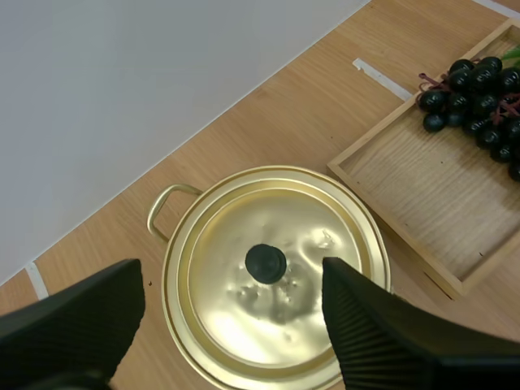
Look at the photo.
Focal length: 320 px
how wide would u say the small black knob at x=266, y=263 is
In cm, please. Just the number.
2.9
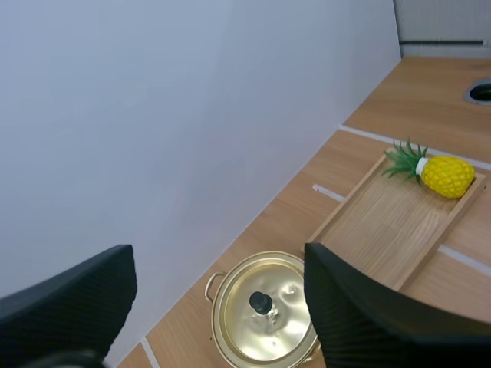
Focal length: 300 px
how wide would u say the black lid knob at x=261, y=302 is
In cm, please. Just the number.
3.3
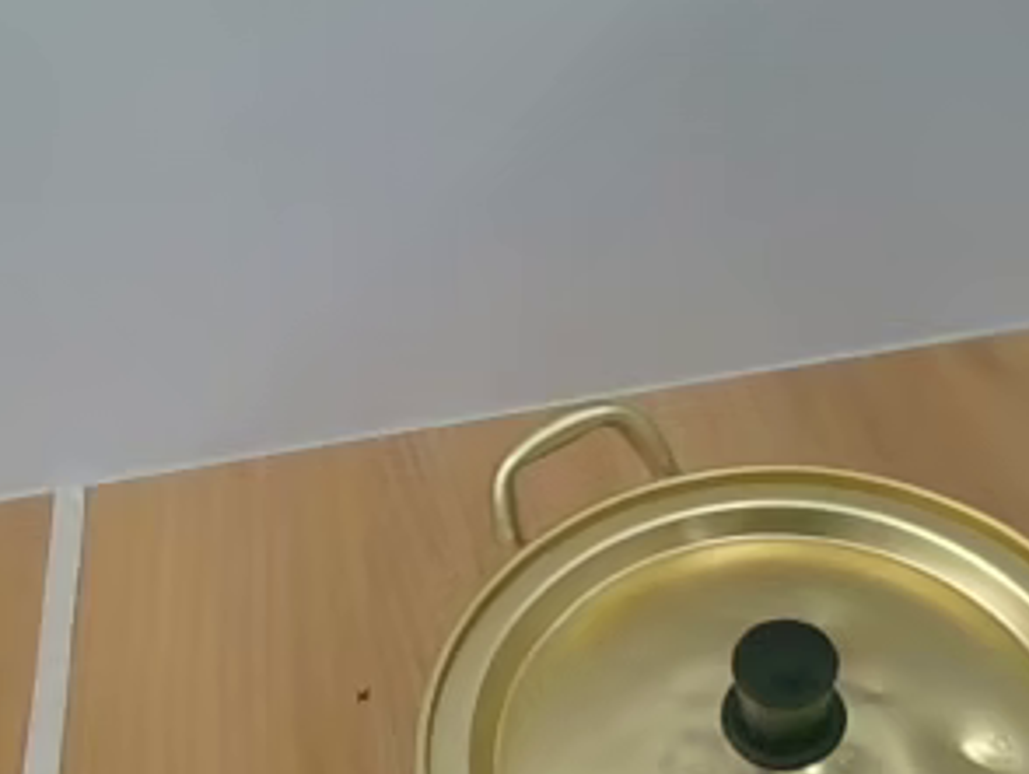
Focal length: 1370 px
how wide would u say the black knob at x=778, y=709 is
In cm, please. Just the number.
2.3
